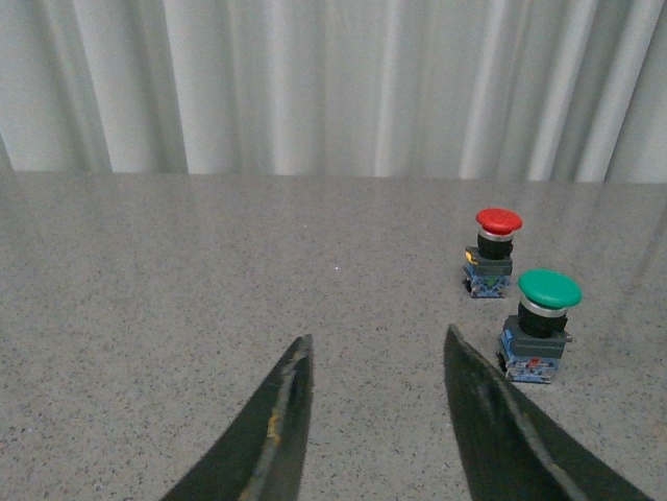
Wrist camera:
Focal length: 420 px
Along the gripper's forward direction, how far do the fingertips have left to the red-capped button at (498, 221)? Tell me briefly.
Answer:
Looks like 9.4 inches.
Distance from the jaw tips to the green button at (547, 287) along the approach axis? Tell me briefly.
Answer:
Still 5.6 inches.
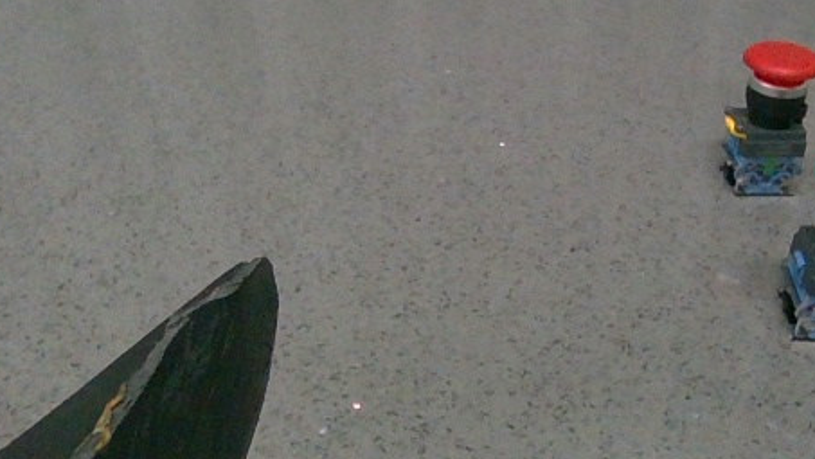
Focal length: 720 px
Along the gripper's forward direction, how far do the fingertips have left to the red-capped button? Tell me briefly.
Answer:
Looks like 9.4 inches.
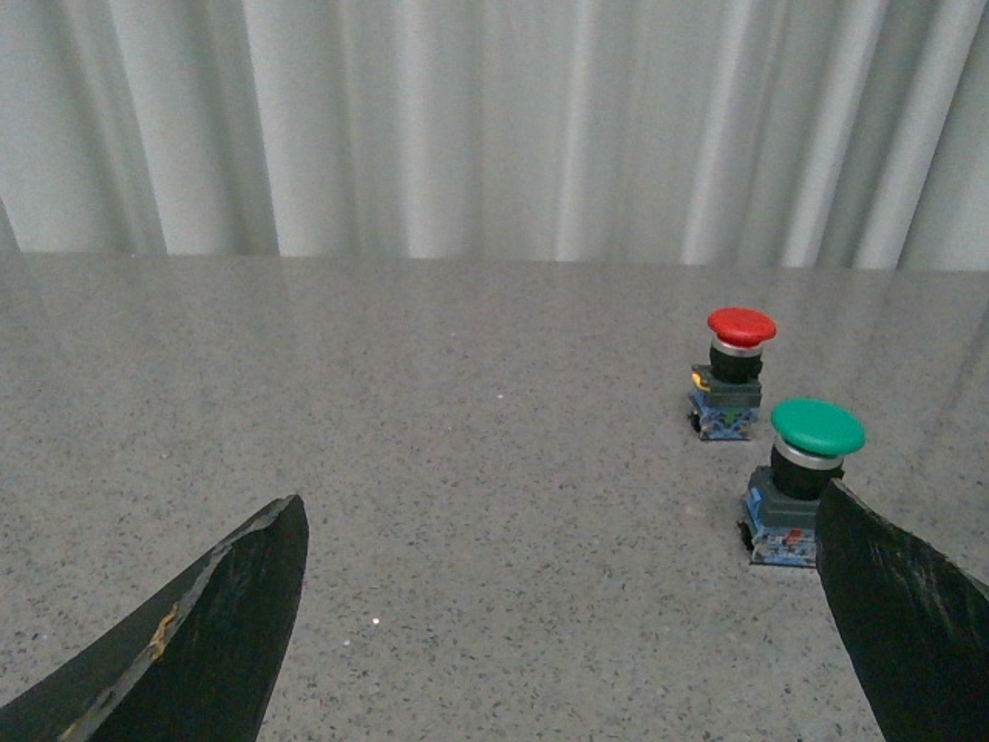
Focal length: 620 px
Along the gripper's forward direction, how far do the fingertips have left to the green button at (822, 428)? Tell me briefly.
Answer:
Looks like 5.4 inches.
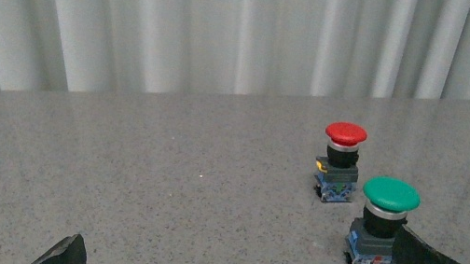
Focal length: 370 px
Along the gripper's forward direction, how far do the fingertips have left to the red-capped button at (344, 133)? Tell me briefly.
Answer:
Looks like 9.5 inches.
